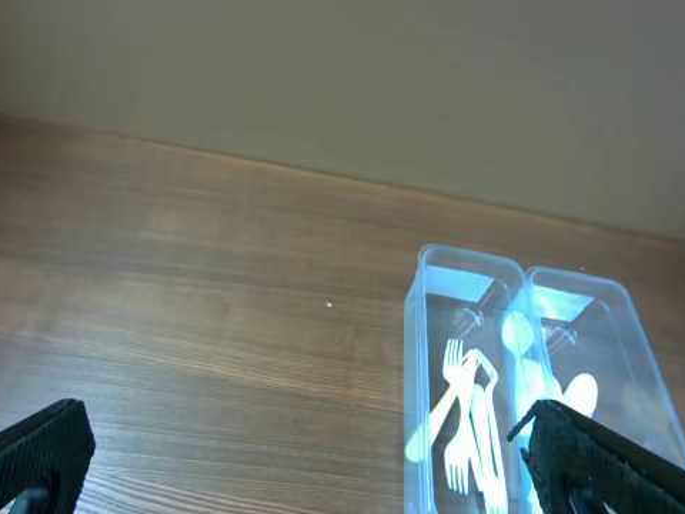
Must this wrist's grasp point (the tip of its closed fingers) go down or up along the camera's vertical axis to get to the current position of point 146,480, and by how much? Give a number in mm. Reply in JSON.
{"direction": "down", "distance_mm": 188}

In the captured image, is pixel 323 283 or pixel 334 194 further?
pixel 334 194

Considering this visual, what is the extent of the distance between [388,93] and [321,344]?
359mm

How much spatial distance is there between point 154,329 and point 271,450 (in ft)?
0.66

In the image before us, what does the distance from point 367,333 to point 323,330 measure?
5.7 cm

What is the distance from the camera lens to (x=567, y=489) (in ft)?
0.28

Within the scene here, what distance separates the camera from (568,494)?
8.5cm

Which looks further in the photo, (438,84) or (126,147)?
(126,147)

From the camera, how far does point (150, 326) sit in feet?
1.79

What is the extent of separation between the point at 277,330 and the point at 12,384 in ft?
0.97

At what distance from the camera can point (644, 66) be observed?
60.1 cm

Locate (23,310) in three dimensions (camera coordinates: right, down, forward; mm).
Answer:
(-382, 64, 528)

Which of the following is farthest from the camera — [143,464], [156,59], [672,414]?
[156,59]

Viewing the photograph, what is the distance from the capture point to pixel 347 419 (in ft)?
1.72

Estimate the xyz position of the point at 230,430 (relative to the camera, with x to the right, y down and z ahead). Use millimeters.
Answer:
(-121, 187, 490)

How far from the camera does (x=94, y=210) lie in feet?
2.10

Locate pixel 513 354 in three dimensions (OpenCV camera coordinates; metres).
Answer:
(0.219, 0.126, 0.612)

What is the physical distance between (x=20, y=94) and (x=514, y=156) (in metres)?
0.78

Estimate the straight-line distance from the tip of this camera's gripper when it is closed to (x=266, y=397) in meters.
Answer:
0.45

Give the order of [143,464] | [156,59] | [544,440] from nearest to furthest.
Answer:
1. [544,440]
2. [143,464]
3. [156,59]

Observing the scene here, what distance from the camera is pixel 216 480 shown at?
18.00 inches

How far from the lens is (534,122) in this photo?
2.217ft

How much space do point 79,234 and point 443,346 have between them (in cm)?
51.0

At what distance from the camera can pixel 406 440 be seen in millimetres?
512

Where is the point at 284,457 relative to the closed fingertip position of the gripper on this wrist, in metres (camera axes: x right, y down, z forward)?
(-0.055, 0.178, 0.390)

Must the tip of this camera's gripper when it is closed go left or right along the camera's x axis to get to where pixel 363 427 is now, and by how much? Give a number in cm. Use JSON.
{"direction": "right", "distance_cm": 3.0}

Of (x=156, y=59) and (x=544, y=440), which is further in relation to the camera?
(x=156, y=59)
